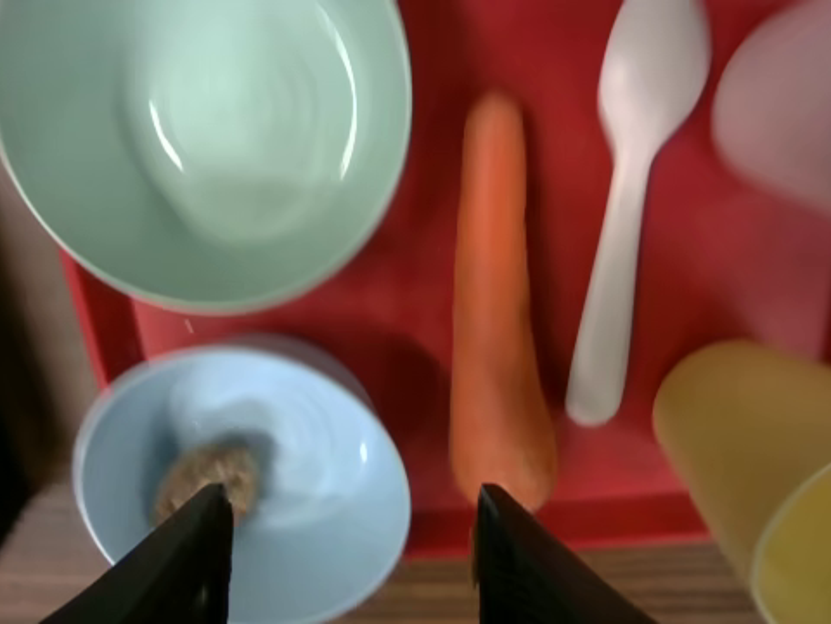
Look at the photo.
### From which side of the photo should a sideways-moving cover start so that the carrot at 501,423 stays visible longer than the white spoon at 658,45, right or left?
right

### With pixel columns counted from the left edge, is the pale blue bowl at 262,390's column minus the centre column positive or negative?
negative

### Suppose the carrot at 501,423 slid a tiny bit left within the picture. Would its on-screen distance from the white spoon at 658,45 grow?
yes

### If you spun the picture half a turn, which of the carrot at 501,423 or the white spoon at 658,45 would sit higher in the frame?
the carrot

